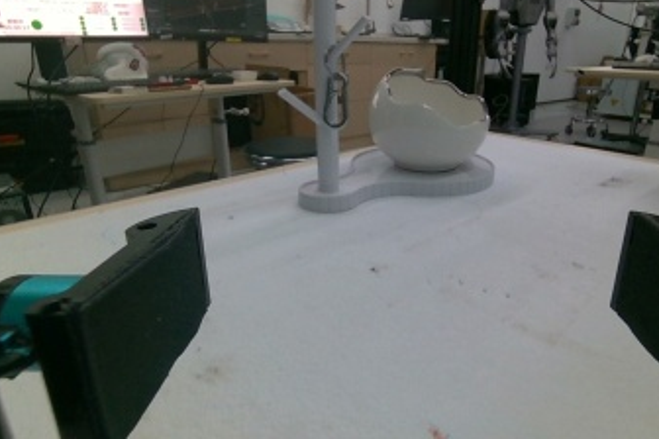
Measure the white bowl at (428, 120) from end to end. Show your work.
True size ≈ 12.2 cm
Endpoints: (372, 104), (477, 146)
Apparent size = √((477 − 372)² + (146 − 104)²) = 113 px
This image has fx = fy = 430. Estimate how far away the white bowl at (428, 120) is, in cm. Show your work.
Distance = focal length × true size ÷ apparent size = 430 × 12.2 ÷ 113 = 46.4 cm
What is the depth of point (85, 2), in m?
1.42
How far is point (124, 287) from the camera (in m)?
0.06
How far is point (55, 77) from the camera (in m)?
1.47
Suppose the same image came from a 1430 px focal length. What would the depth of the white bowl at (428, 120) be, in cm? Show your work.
Distance = focal length × true size ÷ apparent size = 1430 × 12.2 ÷ 113 = 154.4 cm
